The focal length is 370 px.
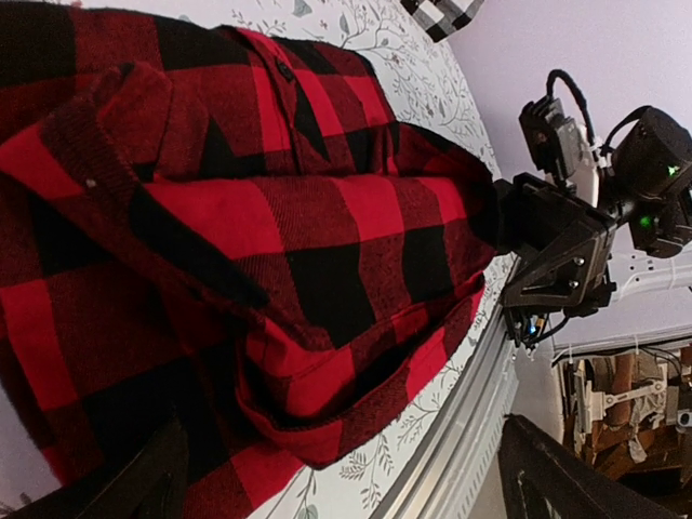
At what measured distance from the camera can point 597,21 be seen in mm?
470

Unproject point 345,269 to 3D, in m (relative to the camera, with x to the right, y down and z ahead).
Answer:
(0.001, 0.006, 0.141)

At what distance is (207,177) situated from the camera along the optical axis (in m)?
0.131

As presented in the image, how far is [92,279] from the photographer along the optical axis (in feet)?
0.299

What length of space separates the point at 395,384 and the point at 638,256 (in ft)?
1.610

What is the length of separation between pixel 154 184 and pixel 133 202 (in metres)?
0.049

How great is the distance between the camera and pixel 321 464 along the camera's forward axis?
10.7cm

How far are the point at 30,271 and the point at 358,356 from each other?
4.37 inches

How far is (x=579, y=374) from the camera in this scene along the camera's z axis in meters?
0.930

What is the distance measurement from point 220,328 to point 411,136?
17.5cm

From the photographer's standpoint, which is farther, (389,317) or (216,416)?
(389,317)

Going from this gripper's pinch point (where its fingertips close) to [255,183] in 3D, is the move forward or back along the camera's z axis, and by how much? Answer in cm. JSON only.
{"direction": "forward", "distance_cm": 3.1}

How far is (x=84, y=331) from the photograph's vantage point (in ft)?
0.283

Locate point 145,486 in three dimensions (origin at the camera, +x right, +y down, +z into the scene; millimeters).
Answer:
(-47, 55, 68)

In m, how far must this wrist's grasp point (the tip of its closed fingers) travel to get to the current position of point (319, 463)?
0.022

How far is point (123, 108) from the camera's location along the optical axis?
90 millimetres

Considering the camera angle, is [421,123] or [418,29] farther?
[418,29]

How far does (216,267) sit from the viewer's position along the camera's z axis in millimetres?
73

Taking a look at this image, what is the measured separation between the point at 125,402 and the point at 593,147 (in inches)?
11.17

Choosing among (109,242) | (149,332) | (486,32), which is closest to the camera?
(109,242)

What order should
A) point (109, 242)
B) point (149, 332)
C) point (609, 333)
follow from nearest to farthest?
point (109, 242)
point (149, 332)
point (609, 333)

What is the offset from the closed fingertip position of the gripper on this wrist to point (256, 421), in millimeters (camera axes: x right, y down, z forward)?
(-25, -5, 1)

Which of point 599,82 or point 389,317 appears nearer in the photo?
point 389,317

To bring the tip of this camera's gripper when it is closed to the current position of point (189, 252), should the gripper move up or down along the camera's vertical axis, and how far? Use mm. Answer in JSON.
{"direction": "up", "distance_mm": 52}

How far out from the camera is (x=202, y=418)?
0.103 metres

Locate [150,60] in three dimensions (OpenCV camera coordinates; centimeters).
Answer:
(-6.9, -7.0, 10.8)

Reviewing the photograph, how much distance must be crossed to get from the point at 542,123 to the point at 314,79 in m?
0.143
